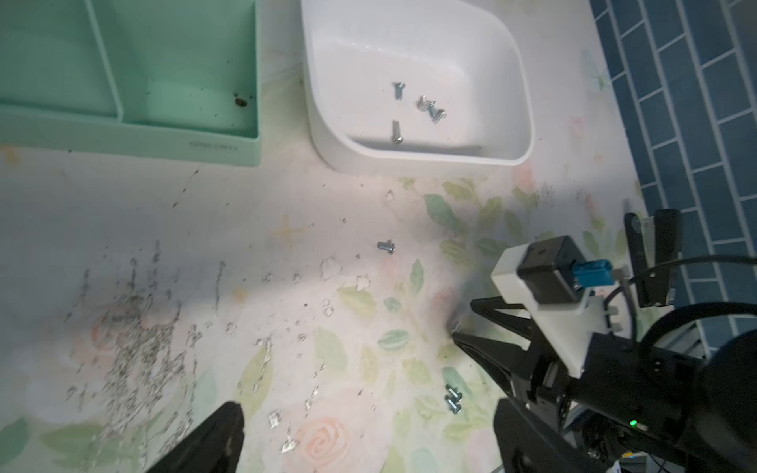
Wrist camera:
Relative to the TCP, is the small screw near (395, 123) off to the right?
yes

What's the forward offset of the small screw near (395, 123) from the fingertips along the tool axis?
264 mm

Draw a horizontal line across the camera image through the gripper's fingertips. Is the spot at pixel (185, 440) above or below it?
below

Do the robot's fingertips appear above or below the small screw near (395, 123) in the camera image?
below

